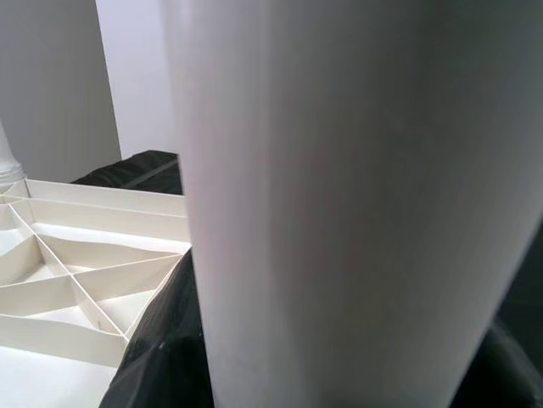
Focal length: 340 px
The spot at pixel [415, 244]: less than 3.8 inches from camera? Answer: Yes.
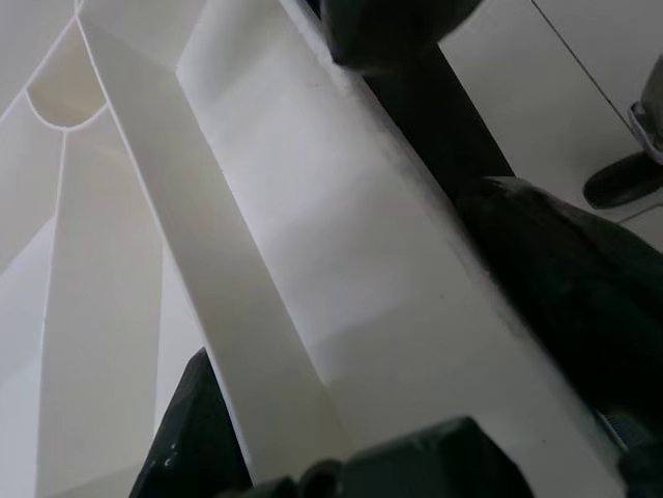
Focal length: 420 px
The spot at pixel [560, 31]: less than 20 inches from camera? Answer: No.
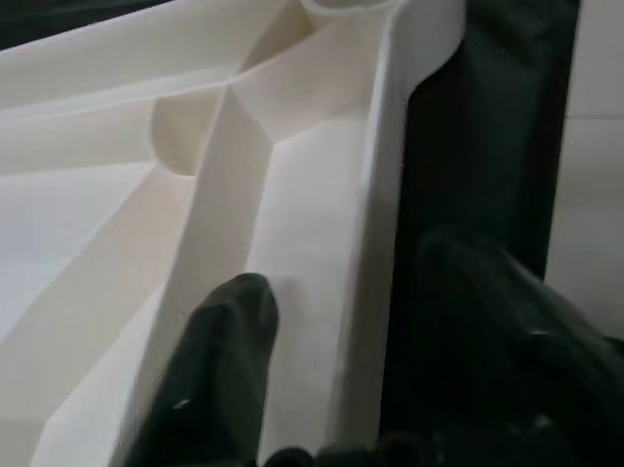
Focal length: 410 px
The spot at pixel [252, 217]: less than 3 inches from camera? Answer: No.
